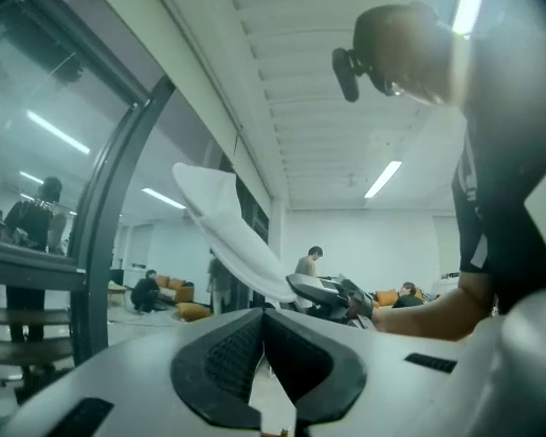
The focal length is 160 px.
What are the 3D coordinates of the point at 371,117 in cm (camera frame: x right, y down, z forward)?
(120.6, -122.8, 163.6)

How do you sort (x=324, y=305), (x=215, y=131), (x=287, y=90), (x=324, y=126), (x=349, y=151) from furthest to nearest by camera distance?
(x=349, y=151) → (x=324, y=126) → (x=287, y=90) → (x=215, y=131) → (x=324, y=305)

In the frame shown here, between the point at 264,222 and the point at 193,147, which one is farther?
the point at 264,222

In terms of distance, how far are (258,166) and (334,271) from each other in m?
2.77

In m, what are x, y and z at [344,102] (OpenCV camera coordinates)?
(0.801, -1.290, 1.509)

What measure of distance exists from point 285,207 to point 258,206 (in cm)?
124.2

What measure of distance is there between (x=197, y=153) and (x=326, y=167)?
214.5cm

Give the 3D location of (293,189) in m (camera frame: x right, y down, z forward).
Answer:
(0.450, -0.623, 3.452)

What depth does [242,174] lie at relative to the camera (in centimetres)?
166.1

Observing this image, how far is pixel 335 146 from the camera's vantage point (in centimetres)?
219.7

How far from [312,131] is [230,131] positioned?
114.7cm

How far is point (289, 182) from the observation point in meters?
3.20

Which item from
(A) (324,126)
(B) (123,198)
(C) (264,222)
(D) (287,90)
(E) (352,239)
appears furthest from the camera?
(E) (352,239)

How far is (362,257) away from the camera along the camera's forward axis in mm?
3410

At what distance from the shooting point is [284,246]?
323.5cm

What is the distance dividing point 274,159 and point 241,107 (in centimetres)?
104.7

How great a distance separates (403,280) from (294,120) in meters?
4.05

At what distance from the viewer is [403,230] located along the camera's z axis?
11.321 ft

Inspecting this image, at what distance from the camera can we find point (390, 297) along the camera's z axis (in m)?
2.83

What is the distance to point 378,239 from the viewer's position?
348.4 centimetres

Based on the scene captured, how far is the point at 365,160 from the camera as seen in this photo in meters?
2.37

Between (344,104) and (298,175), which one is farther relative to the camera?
(298,175)
